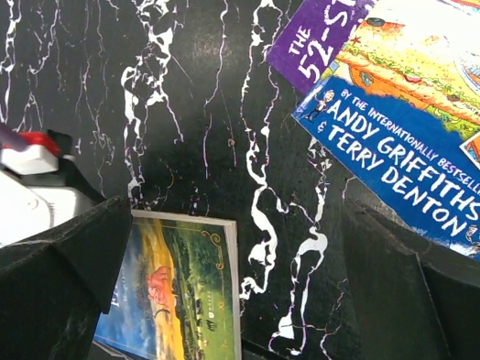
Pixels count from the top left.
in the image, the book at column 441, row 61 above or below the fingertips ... above
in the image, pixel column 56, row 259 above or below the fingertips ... below
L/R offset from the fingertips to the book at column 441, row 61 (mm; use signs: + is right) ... 104
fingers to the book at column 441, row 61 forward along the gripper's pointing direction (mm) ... 80
